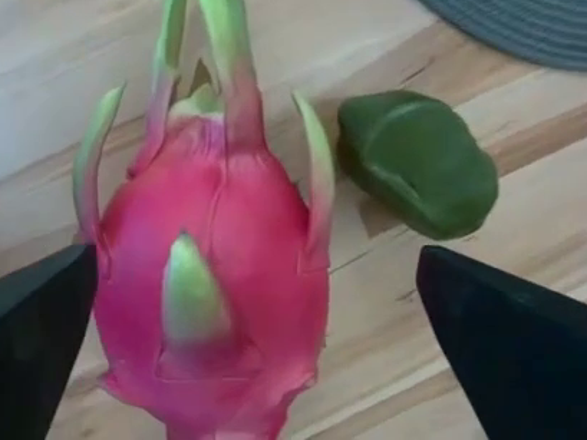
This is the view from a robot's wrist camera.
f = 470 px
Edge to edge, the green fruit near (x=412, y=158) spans 0.047 metres.
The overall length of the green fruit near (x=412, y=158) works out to 0.076 metres.
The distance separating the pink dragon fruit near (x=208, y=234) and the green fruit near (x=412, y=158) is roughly 0.098 metres.
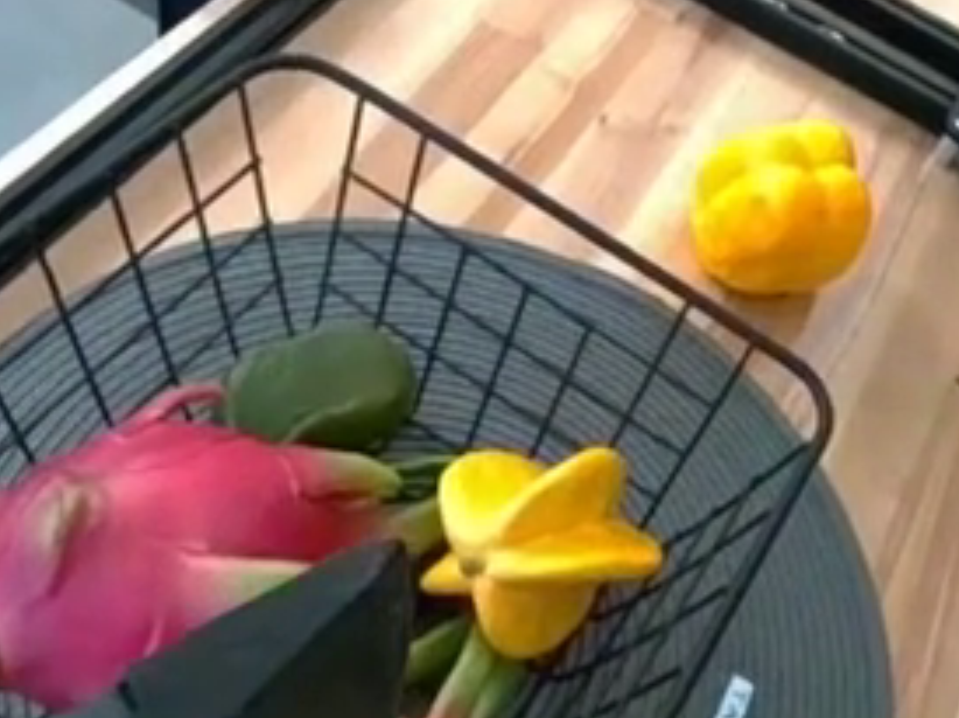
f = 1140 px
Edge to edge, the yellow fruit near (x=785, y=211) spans 0.082 metres.
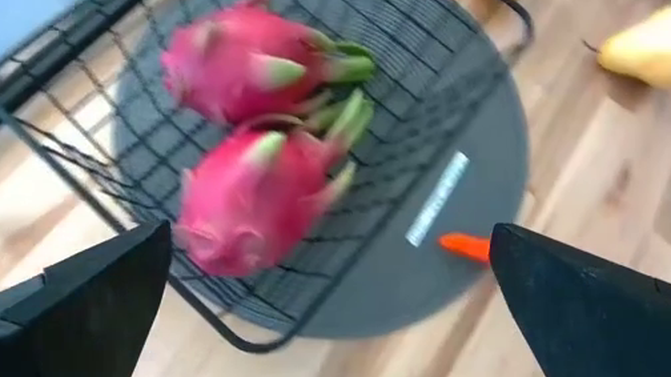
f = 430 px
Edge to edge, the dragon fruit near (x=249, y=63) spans 0.125 metres.
